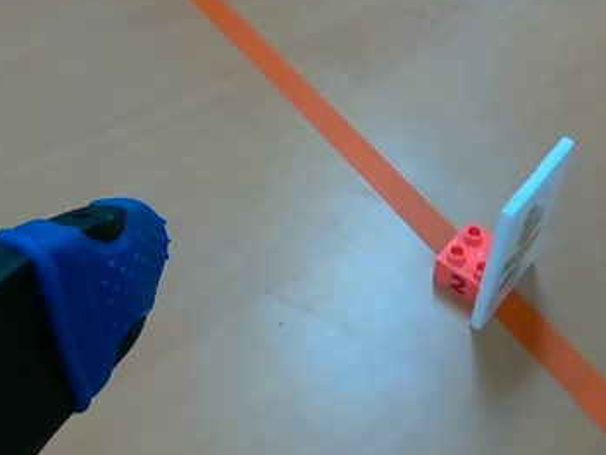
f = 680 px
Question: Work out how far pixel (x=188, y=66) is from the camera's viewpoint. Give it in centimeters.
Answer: approximately 47.3 cm

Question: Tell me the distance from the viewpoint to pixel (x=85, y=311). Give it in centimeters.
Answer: approximately 9.8 cm

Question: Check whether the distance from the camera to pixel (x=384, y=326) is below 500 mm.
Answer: yes

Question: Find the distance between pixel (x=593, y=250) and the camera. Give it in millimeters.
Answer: approximately 362 mm

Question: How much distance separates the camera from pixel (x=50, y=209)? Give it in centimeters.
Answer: approximately 40.8 cm

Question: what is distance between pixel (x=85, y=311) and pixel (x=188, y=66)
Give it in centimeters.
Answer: approximately 39.8 cm

